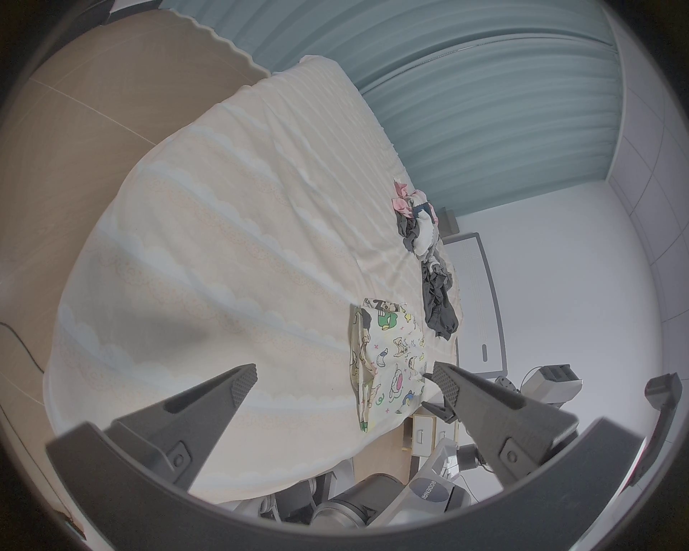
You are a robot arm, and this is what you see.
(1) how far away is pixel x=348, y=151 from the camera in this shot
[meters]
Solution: Around 0.441 m
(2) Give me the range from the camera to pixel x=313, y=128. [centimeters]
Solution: Around 32.7 cm
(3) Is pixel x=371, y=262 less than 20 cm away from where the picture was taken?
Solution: No
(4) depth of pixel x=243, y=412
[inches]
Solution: Around 5.0 in
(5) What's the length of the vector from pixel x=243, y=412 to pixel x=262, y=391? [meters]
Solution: Around 0.026 m
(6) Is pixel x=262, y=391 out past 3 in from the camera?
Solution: Yes
